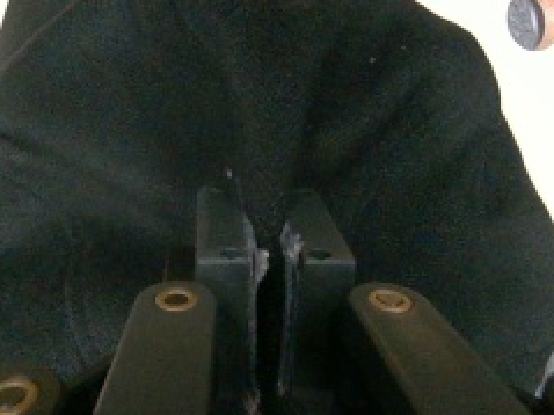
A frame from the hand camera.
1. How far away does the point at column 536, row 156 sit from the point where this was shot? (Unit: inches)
I'd estimate 17.0 in.
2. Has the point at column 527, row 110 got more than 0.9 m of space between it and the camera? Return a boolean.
false
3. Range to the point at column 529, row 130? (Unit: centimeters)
The point at column 529, row 130 sits about 42.8 cm away.
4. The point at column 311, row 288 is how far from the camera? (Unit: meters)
It's roughly 0.082 m from the lens.
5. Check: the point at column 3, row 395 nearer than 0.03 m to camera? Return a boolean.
false
